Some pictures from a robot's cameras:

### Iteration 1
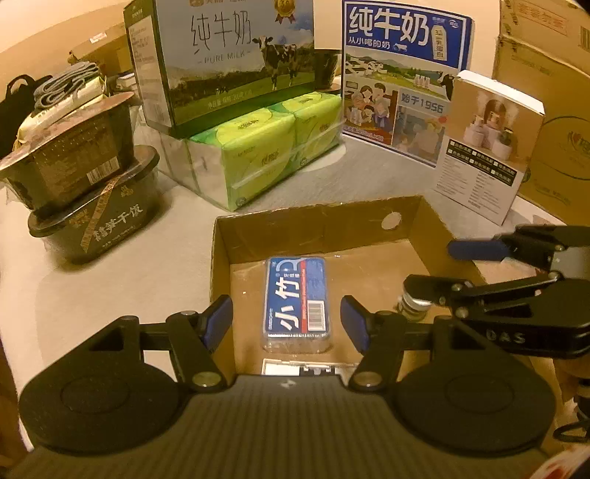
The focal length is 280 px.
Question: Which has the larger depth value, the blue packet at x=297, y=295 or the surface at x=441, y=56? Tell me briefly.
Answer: Looks like the surface at x=441, y=56.

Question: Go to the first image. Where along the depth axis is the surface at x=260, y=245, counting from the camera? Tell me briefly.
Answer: Roughly 269 mm.

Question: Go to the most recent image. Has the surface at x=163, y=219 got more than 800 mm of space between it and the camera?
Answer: No


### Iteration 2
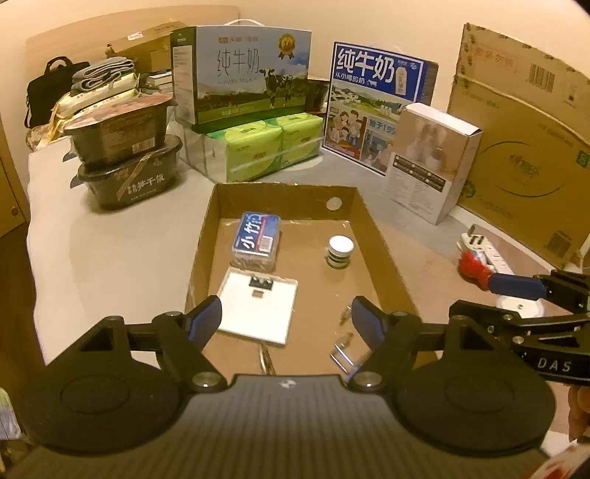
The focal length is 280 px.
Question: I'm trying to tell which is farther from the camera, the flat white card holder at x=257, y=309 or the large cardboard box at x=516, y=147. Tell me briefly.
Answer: Farther: the large cardboard box

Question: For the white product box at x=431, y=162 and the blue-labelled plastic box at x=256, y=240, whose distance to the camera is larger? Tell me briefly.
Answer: The white product box, by depth.

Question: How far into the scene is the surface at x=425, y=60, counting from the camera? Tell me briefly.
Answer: Roughly 395 mm.


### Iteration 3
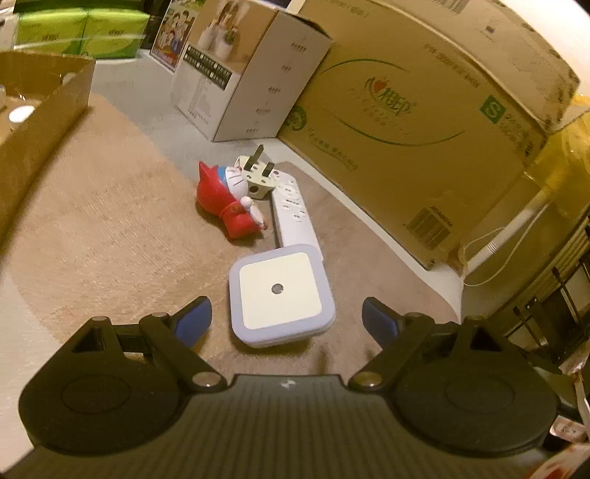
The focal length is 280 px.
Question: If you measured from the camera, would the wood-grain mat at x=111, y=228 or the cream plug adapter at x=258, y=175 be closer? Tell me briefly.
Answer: That's the wood-grain mat.

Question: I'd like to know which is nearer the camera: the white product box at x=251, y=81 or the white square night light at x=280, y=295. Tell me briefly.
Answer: It looks like the white square night light is nearer.


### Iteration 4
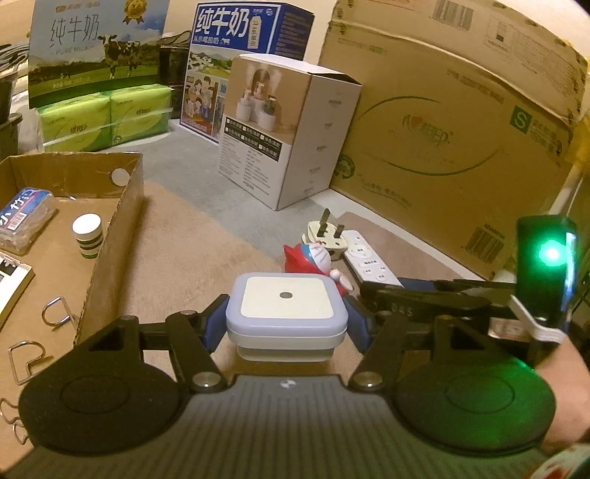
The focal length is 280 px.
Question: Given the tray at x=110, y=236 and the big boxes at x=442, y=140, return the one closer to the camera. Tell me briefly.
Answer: The tray is nearer.

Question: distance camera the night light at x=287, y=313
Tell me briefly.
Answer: Roughly 118 mm.

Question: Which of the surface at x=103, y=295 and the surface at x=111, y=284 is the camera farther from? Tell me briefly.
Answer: The more distant is the surface at x=111, y=284.

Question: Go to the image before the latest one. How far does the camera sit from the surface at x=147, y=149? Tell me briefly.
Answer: Roughly 253 mm from the viewpoint.

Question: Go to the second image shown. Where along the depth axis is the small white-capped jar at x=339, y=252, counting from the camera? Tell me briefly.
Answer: Close to 338 mm.

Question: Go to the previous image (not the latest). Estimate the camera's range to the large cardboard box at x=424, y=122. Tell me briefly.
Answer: It's 301 mm away.

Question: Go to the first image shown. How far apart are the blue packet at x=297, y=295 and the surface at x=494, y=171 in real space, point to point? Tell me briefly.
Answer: It's about 310 mm.

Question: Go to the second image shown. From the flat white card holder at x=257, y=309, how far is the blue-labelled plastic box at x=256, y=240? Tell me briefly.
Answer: Somewhere around 90 mm.

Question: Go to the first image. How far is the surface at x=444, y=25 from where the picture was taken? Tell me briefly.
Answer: Approximately 269 mm.

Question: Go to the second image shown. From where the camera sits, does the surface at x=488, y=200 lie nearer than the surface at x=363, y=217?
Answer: No

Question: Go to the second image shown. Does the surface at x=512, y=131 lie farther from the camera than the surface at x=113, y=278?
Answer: Yes

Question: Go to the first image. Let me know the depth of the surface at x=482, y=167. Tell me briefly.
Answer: That's 299 mm.

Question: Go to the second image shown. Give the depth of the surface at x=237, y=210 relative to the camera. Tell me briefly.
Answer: 410 mm, roughly.

